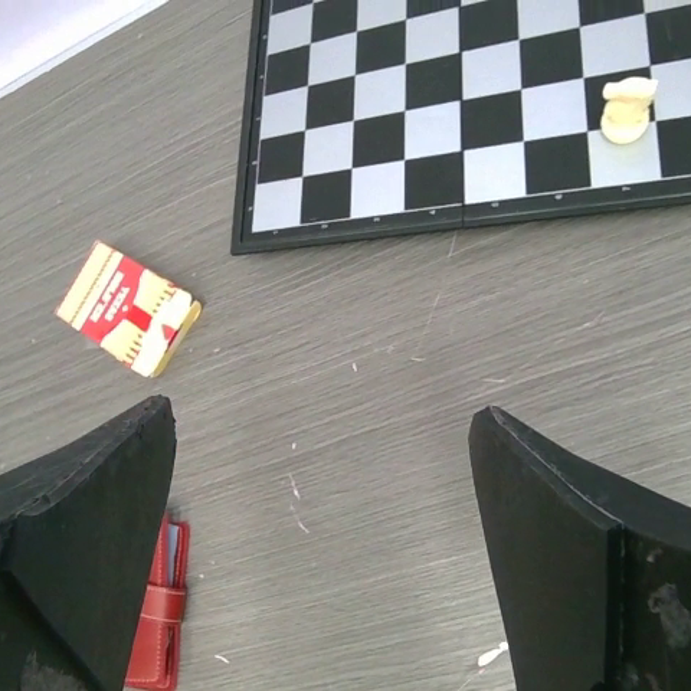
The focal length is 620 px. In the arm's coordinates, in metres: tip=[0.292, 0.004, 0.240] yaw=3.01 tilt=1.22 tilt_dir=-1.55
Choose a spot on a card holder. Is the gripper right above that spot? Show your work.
Card holder: pixel (157, 637)
Spot straight below the gripper: (482, 491)
Offset right in the picture ~ -0.201 m
Offset up in the picture ~ -0.084 m
Picture right, in the arm's axes = (cos(yaw), sin(yaw)) = (cos(3.01), sin(3.01)) = (-0.991, 0.131)
Picture up, in the arm's axes = (-sin(yaw), cos(yaw)) = (-0.131, -0.991)
Move = offset right * picture right + offset up * picture up = -0.201 * (-0.991, 0.131) + (-0.084) * (-0.131, -0.991) = (0.210, 0.057) m
Target = tip + move = (0.292, 0.004) + (0.210, 0.057) = (0.502, 0.061) m
Distance to move = sqrt(0.210**2 + 0.057**2) = 0.218 m
Lined up (within 0.02 m)? 0.218 >= 0.02, so no
